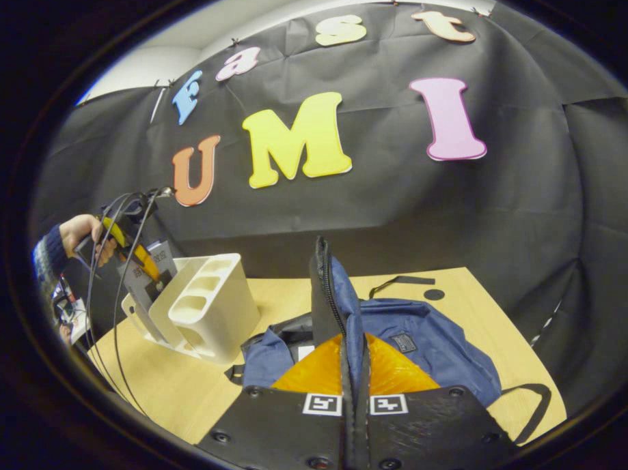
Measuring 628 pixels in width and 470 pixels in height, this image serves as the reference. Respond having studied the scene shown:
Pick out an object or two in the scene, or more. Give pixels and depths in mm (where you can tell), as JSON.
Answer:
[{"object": "white bookshelf", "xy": [212, 307], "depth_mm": 347}, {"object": "blue schoolbag", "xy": [424, 344]}, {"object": "black cloth wall", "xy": [519, 194], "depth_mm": 418}]

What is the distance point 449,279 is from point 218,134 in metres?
1.018

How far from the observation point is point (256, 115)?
2.253ft

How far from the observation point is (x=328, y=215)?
26.08 inches

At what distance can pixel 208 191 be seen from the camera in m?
0.823

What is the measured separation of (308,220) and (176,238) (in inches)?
28.29

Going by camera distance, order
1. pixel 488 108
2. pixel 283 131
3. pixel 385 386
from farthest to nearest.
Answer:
pixel 283 131 → pixel 488 108 → pixel 385 386

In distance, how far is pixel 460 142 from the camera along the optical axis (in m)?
0.441

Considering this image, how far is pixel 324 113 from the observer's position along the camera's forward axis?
59.8cm

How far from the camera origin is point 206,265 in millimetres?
501

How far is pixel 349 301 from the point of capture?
0.145 meters

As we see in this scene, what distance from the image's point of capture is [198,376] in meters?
0.334

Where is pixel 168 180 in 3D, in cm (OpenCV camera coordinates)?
(-73.9, -32.5, 91.8)

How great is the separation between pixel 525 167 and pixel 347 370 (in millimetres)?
695

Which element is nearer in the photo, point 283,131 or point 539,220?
point 539,220

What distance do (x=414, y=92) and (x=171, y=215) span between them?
112.5 cm

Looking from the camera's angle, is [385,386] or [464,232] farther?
[464,232]

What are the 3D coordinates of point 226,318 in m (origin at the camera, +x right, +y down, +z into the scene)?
(-0.176, 0.174, 0.384)
